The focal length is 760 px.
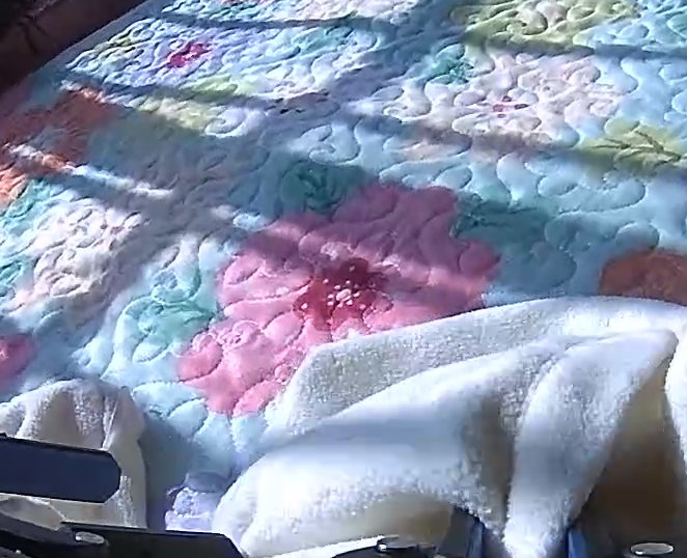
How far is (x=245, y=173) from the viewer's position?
476 mm

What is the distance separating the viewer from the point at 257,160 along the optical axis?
48.3 centimetres

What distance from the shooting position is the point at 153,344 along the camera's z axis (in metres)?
0.384

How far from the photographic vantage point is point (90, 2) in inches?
34.21

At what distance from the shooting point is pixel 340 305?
0.363 m

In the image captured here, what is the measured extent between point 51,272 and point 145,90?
0.220 m

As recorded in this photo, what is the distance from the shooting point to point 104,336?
40.2 centimetres

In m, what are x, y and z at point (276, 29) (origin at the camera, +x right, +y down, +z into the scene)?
(-0.064, -0.212, 0.640)

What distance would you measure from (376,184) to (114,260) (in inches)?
6.39

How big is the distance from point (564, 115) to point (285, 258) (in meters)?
0.182

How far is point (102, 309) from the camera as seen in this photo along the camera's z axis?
0.420 metres

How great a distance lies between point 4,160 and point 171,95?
0.528ft

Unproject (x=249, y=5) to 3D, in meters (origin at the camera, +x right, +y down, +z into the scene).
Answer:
(-0.099, -0.260, 0.710)

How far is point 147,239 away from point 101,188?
0.094 metres

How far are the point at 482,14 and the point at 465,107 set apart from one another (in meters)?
0.139

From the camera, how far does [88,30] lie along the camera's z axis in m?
0.874

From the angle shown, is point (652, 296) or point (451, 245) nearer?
point (652, 296)

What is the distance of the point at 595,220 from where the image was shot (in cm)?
35.6

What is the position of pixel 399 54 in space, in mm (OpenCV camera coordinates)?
(36, -164, 548)
